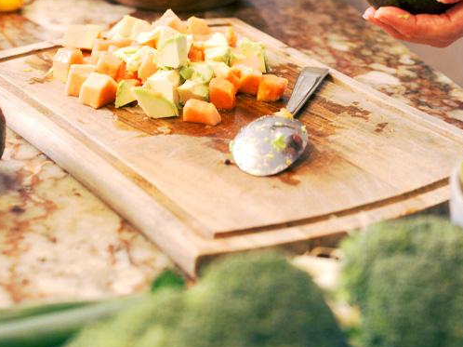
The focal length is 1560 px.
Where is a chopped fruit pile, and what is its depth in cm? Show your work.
Position in the image: (165, 67)
Opposite edges: (52, 59), (284, 80)
Apparent span = sqrt((284 - 52)^2 + (80 - 59)^2) = 233 px
True span: about 18.9 cm
Depth = focal length * true span / apparent span = 1560 * 18.9 / 233 = 126.5 cm
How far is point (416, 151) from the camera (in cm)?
116.8
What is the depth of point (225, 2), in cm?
154.0
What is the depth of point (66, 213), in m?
1.119
